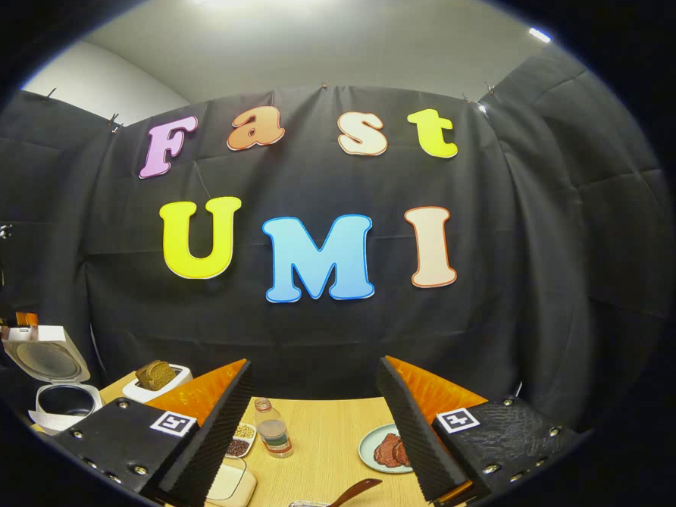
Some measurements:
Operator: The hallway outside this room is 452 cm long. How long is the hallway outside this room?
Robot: 452 cm
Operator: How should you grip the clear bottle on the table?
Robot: Close your jaws gently around its sides and keep it upright so that it doesn't get crushed or tip over.
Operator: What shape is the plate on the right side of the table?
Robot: The plate is round.
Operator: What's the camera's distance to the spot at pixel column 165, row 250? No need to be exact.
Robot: 73 cm, roughly.
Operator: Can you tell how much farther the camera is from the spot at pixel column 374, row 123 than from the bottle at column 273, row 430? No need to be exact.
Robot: The spot at pixel column 374, row 123 is 55 cm farther back.
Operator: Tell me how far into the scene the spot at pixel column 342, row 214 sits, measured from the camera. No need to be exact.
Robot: About 80 cm from the camera.
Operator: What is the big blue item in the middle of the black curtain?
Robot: It is a large cutout of the letter M.
